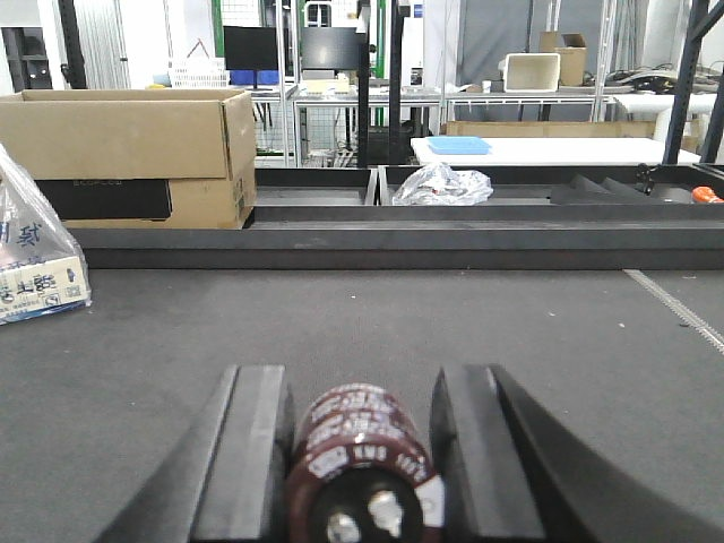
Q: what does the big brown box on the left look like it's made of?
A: brown cardboard
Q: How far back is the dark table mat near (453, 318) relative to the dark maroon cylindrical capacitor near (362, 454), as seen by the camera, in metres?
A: Around 0.709 metres
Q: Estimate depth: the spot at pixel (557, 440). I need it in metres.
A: Around 0.087 metres
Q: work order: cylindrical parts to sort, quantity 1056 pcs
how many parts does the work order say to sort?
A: the work order says to sort 1056 pcs.
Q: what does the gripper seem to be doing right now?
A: it seems to be holding a dark, shiny cylindrical part with pale printing on it over a dark surface.
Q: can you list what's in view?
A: there are gripper fingers with a dark cylindrical part, a dark work surface, cardboard boxes, plastic bags, monitors, and some tables and shelves in the back.
